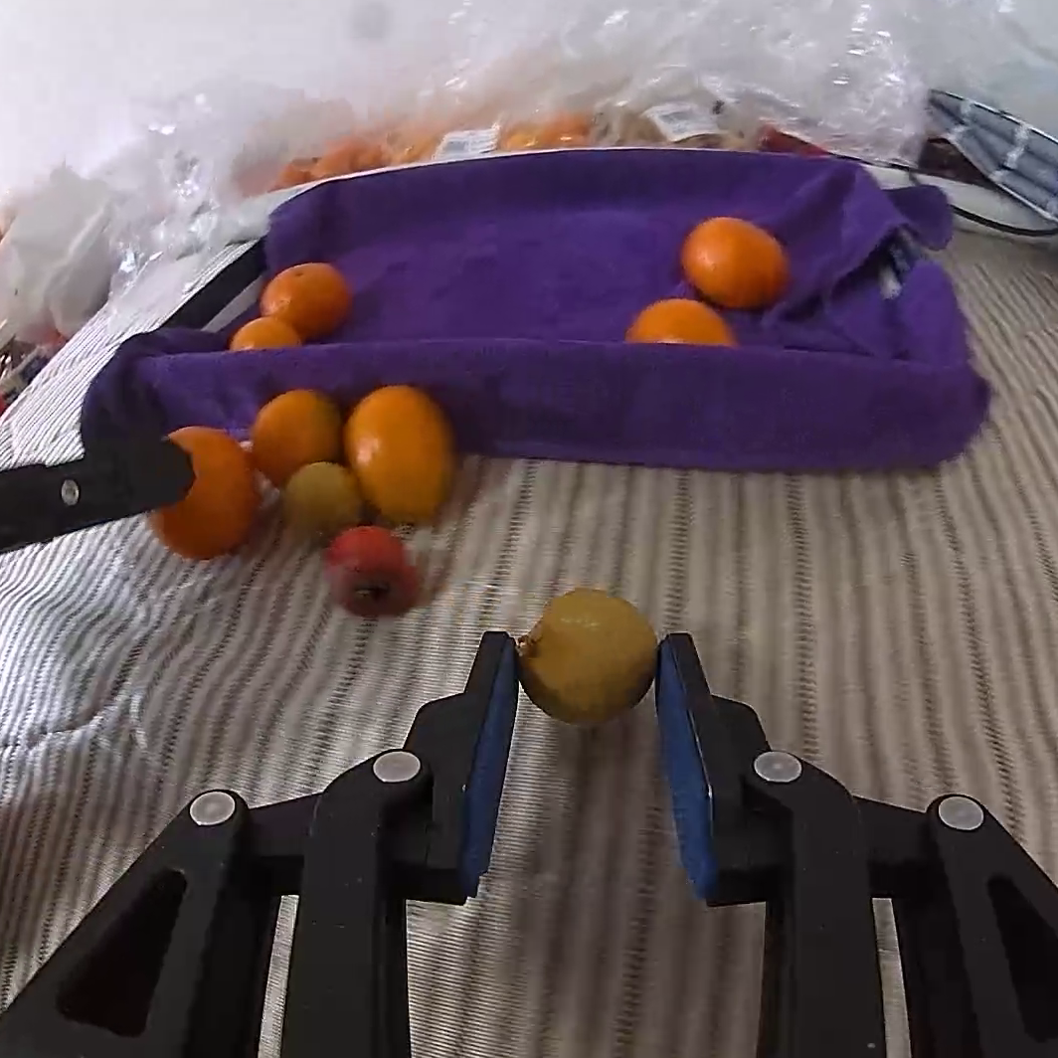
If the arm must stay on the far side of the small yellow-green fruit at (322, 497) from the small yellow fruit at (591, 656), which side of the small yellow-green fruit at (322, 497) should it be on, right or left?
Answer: left
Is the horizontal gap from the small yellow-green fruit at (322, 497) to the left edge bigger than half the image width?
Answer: no
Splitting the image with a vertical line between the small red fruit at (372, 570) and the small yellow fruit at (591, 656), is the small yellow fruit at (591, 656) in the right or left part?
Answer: right
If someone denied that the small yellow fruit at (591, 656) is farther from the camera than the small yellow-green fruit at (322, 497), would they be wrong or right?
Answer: right
